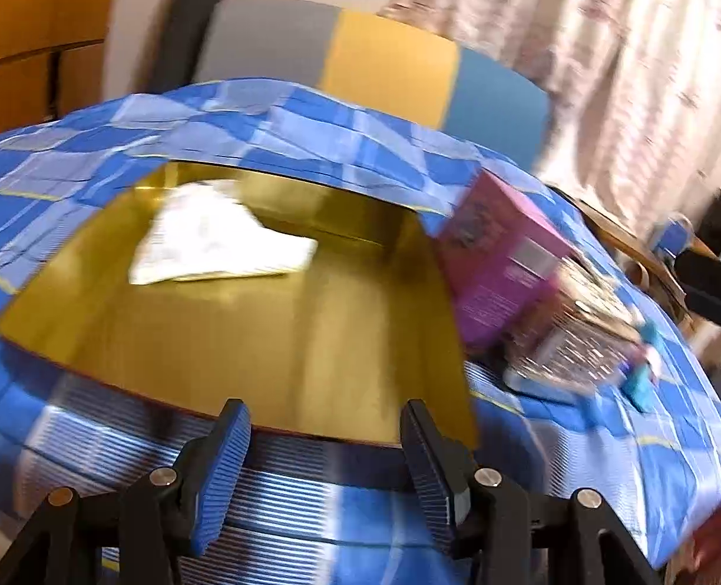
What's farther from the viewpoint: the surface at x=485, y=349 or the surface at x=118, y=520?

Looks like the surface at x=485, y=349.

Camera distance of the surface at x=406, y=73? Use mm.

Close to 935 mm.

depth of the surface at x=549, y=128
Use mm.

I'd say 1122 mm.

How far is the surface at x=219, y=128 located from the surface at x=485, y=349? Use mm.

approx 557 mm

Where along the depth axis is the surface at x=154, y=431, counting from the camera? Use mm.

153 mm.

Between the surface at x=219, y=128 and the surface at x=243, y=320, which is nearer the lens?

The surface at x=243, y=320, by the look of it.

Now find how far the surface at x=243, y=320 is from the surface at x=406, y=73. Use mm.

986 mm or so.

